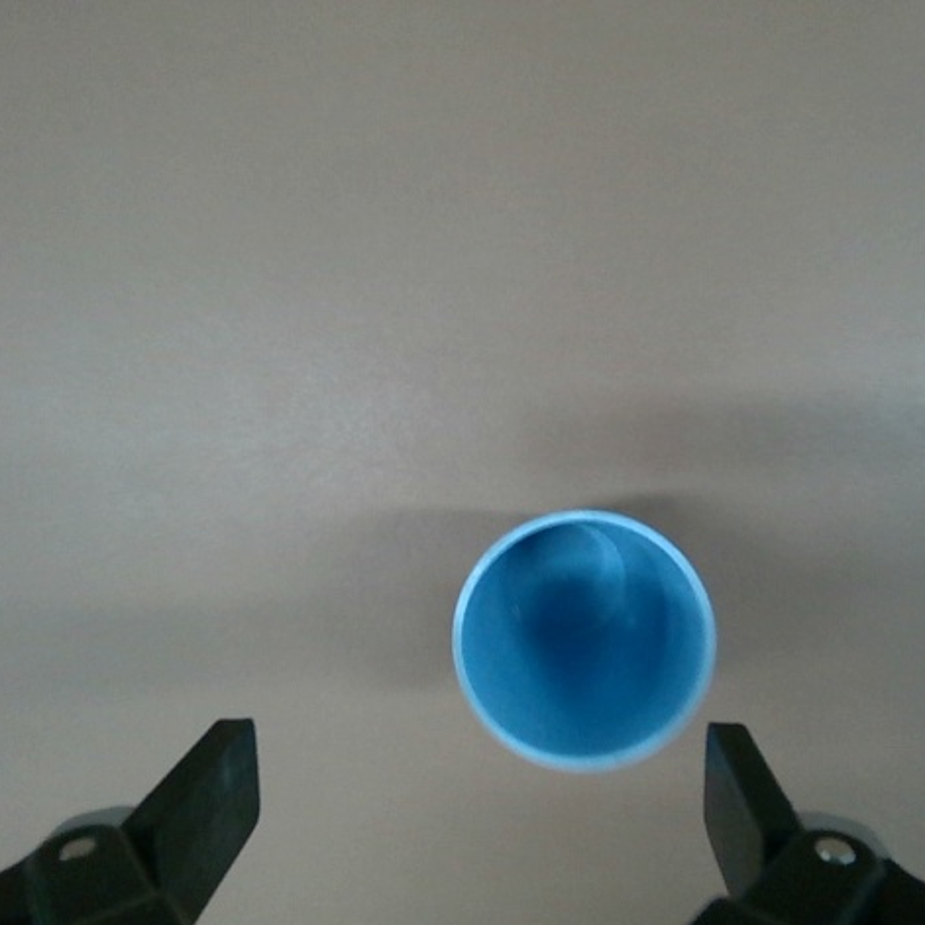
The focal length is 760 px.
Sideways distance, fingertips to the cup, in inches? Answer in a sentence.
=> The left-right offset of the cup with respect to the end effector is 1.3 inches right.
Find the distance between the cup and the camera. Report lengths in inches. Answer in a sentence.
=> The camera is separated from the cup by 12.5 inches.
